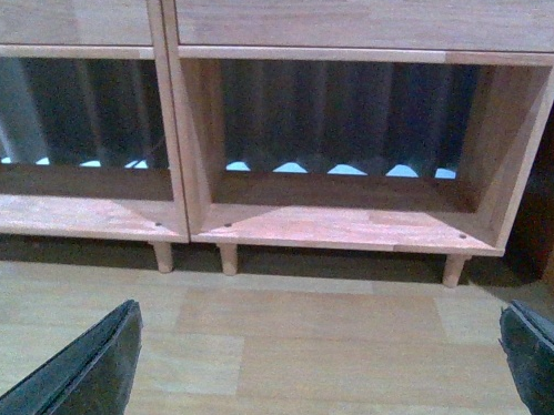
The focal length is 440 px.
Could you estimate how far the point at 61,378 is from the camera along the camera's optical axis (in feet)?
0.241

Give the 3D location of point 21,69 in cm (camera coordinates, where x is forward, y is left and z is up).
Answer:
(104.0, 59.7, 32.3)

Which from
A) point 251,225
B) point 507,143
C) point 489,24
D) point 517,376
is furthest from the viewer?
point 251,225

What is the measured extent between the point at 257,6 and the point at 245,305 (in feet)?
1.793

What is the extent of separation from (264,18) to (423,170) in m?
0.624

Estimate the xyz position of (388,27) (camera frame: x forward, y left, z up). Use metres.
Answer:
(0.649, -0.163, 0.264)

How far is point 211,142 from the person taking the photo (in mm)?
956

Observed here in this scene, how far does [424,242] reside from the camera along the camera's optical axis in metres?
0.878

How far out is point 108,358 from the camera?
8.4cm

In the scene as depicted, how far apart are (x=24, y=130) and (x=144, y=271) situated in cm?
50.4

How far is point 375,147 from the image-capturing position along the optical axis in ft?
3.619

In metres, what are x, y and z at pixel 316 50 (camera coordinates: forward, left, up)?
(0.673, -0.061, 0.238)

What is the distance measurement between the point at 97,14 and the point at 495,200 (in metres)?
0.771

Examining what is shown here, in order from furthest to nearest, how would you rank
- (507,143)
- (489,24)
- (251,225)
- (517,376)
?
(251,225)
(507,143)
(489,24)
(517,376)

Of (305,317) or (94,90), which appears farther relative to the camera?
(94,90)

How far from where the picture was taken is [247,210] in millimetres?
982

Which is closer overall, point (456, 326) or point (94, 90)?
point (456, 326)

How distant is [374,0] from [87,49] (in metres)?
0.446

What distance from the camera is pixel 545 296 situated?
2.915ft

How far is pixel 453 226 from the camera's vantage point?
916mm

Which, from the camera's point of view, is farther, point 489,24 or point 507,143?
point 507,143

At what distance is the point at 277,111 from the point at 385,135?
0.895ft

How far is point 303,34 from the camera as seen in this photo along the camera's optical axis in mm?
668
